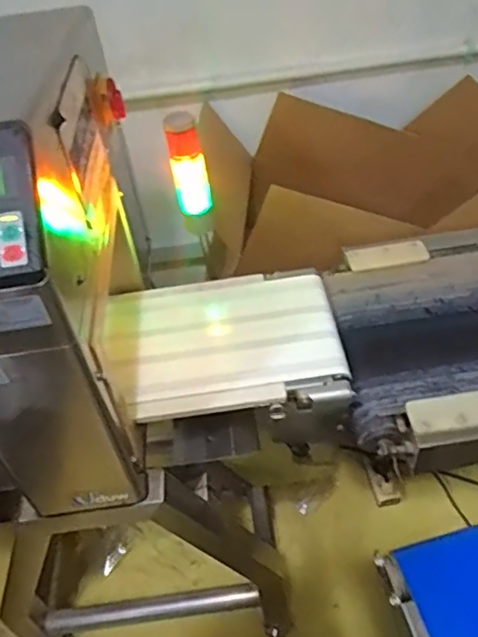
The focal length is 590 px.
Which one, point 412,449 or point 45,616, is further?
point 45,616

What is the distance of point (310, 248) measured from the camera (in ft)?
3.944

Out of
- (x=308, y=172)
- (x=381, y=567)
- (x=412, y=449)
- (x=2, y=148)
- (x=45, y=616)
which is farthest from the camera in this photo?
(x=308, y=172)

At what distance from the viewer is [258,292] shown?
1.015 metres

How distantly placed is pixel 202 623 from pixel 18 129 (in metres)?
1.144

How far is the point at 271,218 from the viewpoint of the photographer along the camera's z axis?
1.195 meters

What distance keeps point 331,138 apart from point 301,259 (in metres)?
0.480

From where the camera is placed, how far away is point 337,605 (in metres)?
1.333

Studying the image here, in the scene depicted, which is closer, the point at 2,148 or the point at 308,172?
the point at 2,148

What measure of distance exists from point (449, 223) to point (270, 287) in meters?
0.422

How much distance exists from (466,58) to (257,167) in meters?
0.647

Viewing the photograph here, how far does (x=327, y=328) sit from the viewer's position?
3.034ft

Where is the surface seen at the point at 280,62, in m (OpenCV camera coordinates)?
(0.113, -0.698, 1.580)

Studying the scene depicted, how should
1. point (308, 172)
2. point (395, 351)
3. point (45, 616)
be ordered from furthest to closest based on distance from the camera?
point (308, 172)
point (45, 616)
point (395, 351)

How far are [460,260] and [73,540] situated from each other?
3.720ft

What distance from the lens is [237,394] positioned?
2.851 feet

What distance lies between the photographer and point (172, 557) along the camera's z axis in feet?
4.739

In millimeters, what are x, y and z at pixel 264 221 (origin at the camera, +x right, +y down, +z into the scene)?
(52, -199, 1203)

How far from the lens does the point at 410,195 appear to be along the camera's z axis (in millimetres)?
1616

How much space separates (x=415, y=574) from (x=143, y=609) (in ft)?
2.462

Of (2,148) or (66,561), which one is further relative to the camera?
(66,561)

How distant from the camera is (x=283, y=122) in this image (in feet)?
4.824

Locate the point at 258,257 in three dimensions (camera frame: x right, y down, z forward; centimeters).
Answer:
(4.0, -12.7, 121.8)
